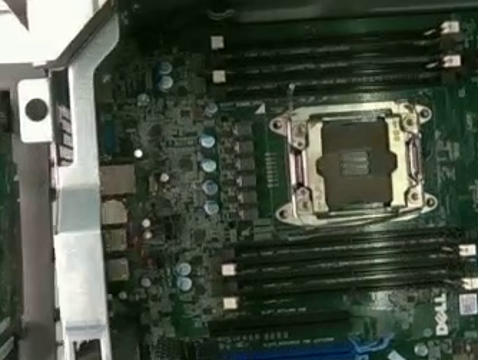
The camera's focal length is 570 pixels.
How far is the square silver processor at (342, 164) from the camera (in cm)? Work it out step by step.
Actual size ≈ 8.4 cm
Opposite edges: (288, 168), (421, 159)
Apparent size = √((421 - 288)² + (168 - 159)²) = 133 px
Distance = focal length · actual size / apparent size = 570 · 8.4 / 133 = 36.0 cm
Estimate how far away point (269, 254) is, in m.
0.35
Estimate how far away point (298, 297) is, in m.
0.35
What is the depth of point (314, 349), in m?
0.35
